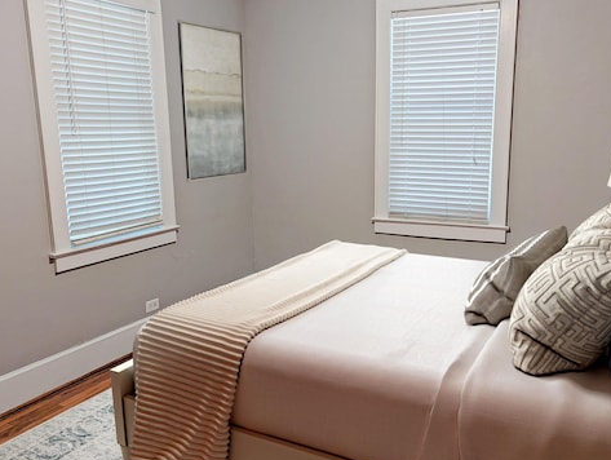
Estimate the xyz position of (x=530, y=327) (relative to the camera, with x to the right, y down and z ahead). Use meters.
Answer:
(0.66, 0.29, 1.59)

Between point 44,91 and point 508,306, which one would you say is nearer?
point 508,306

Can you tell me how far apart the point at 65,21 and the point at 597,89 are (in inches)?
124

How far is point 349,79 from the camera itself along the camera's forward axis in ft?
13.7

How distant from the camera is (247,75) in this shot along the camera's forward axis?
4.54m

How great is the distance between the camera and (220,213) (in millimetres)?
4394

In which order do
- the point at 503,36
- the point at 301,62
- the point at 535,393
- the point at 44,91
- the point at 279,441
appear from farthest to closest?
1. the point at 301,62
2. the point at 503,36
3. the point at 44,91
4. the point at 279,441
5. the point at 535,393

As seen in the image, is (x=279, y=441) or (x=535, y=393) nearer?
(x=535, y=393)

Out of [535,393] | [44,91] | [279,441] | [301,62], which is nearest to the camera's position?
[535,393]

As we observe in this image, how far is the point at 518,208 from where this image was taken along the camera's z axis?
3.72 meters

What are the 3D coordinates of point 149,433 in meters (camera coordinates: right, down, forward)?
(-0.58, 0.76, 2.06)

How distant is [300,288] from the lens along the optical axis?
8.21 feet

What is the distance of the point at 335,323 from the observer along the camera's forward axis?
212 centimetres

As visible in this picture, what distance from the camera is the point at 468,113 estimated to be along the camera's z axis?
378 centimetres

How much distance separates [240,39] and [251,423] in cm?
337

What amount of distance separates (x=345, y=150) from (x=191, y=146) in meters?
1.16

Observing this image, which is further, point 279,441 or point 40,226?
point 40,226

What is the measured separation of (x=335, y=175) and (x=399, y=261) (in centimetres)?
145

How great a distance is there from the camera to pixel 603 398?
1447 mm

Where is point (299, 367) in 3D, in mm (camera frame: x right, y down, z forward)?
(-21, 460, 1827)

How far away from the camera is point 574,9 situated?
11.1 feet

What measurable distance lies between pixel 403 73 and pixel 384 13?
43cm

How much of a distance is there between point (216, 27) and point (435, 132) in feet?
5.94
